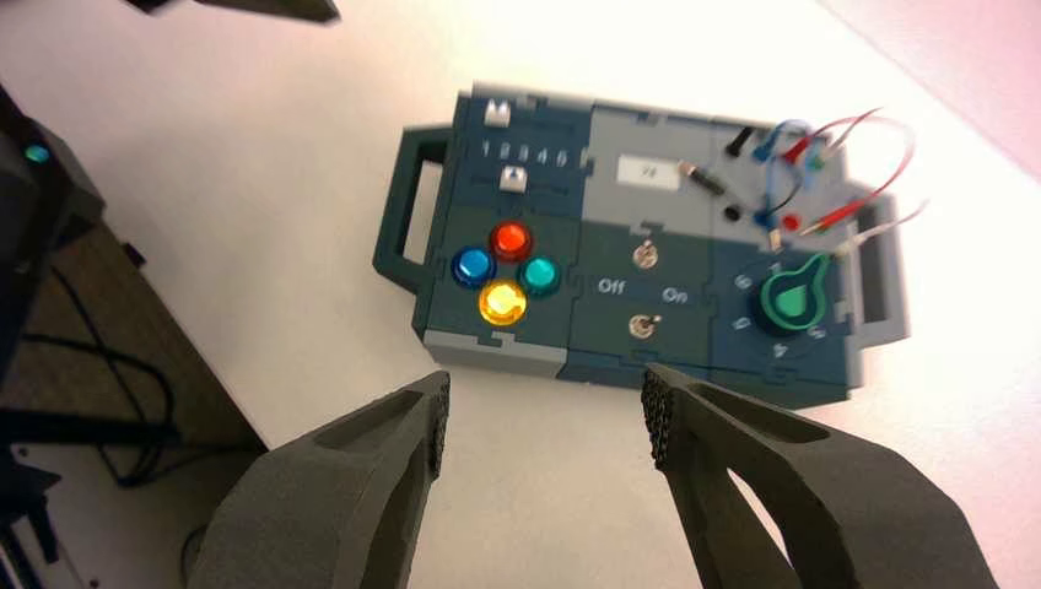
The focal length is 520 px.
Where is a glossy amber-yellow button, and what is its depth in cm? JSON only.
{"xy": [501, 301], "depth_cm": 35.8}
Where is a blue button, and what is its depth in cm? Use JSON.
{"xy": [470, 265], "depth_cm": 36.5}
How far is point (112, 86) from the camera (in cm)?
51.2
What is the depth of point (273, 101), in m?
0.511
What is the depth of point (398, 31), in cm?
54.1
